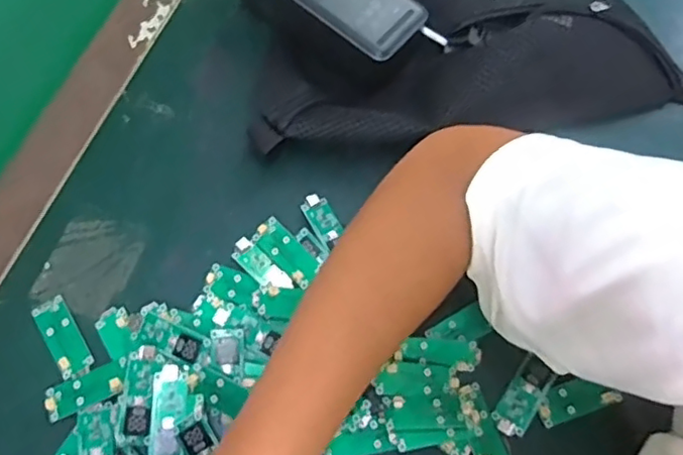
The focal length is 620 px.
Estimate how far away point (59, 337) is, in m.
0.368
